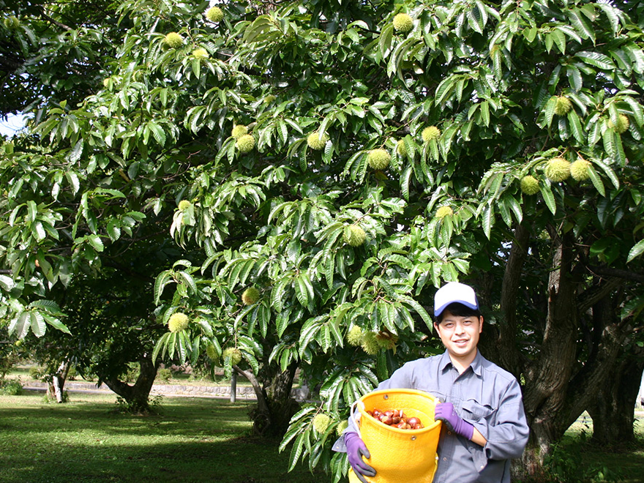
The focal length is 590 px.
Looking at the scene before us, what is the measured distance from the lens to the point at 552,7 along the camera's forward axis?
2.54 metres

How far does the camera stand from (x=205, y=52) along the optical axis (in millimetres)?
3258

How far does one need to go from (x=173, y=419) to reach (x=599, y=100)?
11265mm

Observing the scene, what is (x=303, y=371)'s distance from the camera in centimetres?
284

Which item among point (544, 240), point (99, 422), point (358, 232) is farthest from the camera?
point (99, 422)

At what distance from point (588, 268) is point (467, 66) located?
65.6 inches

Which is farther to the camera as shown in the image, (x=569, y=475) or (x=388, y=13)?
(x=569, y=475)

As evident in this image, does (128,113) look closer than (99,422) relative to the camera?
Yes

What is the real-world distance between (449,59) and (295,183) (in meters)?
1.02

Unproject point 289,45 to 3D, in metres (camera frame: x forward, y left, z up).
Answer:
(3.11, 0.17, 1.04)

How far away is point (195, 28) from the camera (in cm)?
364

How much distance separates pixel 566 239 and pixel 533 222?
0.69 m

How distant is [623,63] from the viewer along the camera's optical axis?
96.1 inches

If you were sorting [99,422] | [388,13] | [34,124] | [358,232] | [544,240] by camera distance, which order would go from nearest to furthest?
[358,232] < [388,13] < [34,124] < [544,240] < [99,422]

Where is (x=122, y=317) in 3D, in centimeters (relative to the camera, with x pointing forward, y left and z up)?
(483, 165, -63)

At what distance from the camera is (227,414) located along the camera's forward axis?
45.1 ft

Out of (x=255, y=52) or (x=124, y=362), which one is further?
(x=124, y=362)

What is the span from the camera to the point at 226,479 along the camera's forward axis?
618 cm

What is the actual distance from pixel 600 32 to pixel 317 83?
4.59ft

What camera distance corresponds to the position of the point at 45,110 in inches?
153

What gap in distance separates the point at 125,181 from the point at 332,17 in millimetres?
1538

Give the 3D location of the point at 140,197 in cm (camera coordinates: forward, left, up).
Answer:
(355, 110, 26)

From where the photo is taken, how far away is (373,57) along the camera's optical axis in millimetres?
2998
